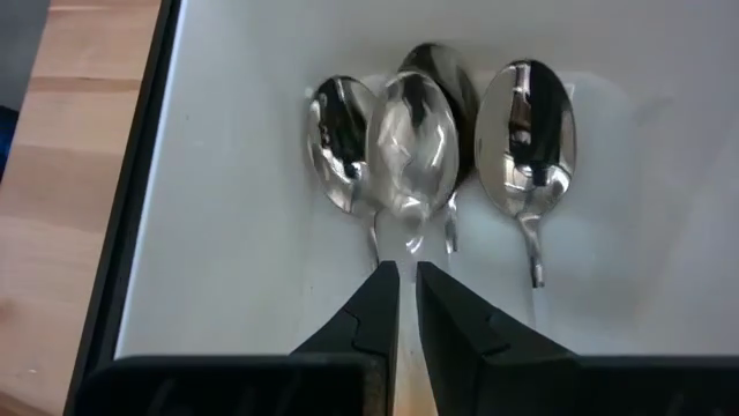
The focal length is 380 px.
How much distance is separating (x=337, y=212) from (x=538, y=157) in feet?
0.275

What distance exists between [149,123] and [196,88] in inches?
3.72

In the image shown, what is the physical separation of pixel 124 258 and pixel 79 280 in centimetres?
5.5

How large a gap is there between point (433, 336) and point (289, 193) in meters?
0.091

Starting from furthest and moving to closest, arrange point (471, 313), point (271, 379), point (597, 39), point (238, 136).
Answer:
point (597, 39), point (238, 136), point (471, 313), point (271, 379)

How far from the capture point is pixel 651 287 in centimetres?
13.4

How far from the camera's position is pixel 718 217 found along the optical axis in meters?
0.129

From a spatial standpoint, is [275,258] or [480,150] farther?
[275,258]

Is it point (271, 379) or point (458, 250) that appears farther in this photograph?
point (458, 250)

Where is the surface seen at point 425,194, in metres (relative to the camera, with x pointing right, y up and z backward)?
(0.018, 0.006, -0.130)

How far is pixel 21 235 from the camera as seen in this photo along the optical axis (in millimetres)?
218

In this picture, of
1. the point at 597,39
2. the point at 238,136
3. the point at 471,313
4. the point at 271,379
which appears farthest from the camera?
the point at 597,39

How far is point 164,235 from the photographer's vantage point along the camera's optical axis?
9.8 cm

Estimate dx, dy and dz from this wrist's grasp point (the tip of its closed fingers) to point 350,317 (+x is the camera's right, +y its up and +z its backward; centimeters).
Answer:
(-1.4, -0.1, 3.9)

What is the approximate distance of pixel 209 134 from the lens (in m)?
0.109

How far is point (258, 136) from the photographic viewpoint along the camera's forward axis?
0.131 metres

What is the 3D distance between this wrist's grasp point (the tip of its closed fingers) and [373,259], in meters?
0.047

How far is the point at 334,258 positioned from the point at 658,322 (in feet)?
0.406

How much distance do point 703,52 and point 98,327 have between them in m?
0.273

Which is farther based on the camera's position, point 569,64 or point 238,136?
point 569,64

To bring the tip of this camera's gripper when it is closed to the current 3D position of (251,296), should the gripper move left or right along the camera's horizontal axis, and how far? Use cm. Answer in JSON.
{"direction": "left", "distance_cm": 5.4}

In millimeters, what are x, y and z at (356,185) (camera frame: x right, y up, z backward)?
(-6, 10, -140)

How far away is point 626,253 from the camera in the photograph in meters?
0.136

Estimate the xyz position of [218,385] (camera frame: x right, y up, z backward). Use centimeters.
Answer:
(-1.4, -1.6, -3.5)

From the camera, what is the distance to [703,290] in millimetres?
129

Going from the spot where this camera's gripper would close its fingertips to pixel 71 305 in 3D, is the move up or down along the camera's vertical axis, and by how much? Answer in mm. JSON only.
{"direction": "down", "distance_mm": 32}

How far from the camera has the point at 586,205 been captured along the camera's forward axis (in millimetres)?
139
